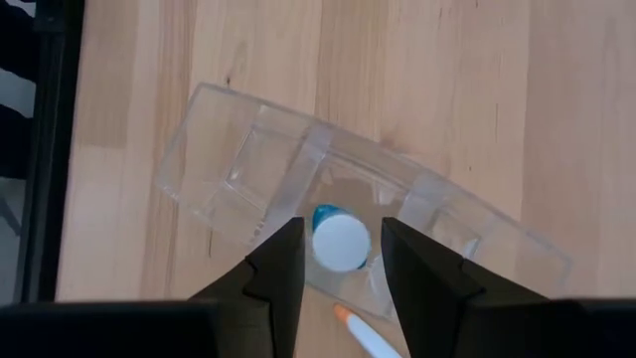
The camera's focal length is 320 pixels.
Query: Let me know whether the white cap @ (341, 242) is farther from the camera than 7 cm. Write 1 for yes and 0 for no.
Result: 1
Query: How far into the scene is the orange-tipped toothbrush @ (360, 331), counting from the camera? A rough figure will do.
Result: about 21 cm
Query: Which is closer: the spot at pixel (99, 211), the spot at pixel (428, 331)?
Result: the spot at pixel (428, 331)
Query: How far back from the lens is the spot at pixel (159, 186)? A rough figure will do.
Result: about 24 cm
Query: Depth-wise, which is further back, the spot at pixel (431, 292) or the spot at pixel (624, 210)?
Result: the spot at pixel (624, 210)
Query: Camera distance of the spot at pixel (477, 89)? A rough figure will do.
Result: about 22 cm
